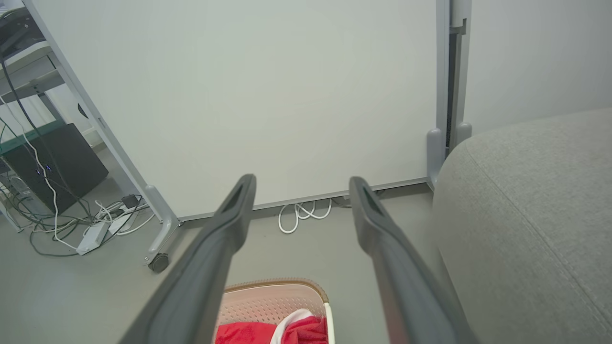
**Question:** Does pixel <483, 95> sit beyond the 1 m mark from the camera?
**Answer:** No

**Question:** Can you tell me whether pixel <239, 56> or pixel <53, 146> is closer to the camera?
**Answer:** pixel <239, 56>

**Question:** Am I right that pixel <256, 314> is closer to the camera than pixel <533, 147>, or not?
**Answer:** No

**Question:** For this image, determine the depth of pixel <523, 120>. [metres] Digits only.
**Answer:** 0.612

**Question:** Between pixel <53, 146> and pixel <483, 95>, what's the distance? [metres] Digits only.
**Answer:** 2.302

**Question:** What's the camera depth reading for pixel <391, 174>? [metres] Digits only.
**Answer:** 0.733

